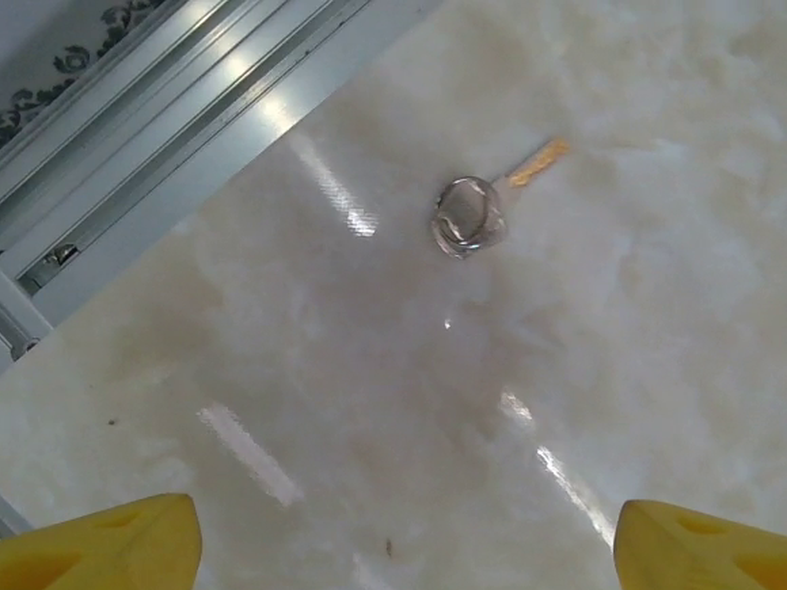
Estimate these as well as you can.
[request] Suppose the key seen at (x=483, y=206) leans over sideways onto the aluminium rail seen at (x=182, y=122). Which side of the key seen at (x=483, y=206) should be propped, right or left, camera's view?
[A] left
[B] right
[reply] A
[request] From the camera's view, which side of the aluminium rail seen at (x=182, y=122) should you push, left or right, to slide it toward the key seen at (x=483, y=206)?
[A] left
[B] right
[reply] A
